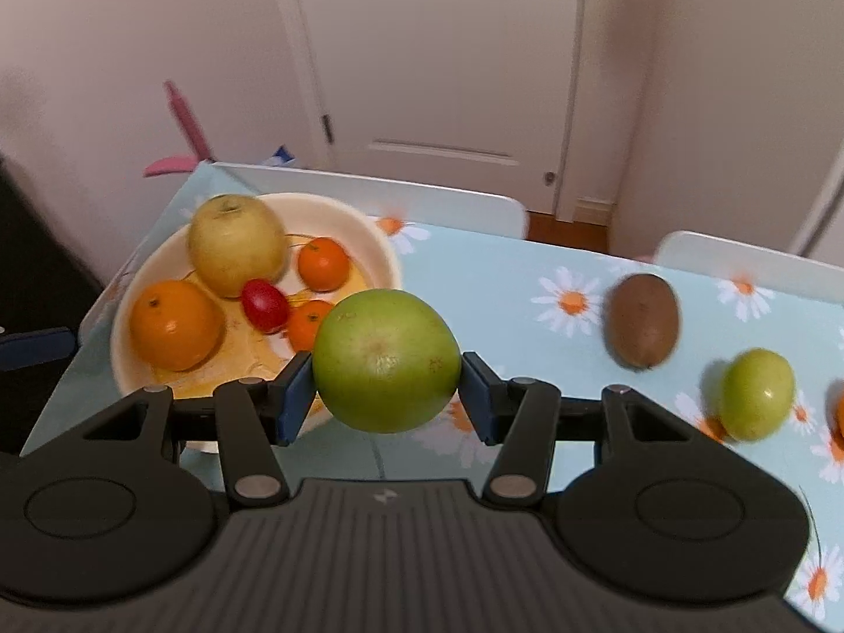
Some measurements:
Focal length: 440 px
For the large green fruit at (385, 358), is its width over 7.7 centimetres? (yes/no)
No
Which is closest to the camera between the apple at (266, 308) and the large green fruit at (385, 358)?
The large green fruit
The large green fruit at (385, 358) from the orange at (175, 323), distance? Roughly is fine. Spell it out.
Eighteen centimetres
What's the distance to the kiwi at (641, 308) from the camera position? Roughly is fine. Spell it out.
Twenty-three centimetres
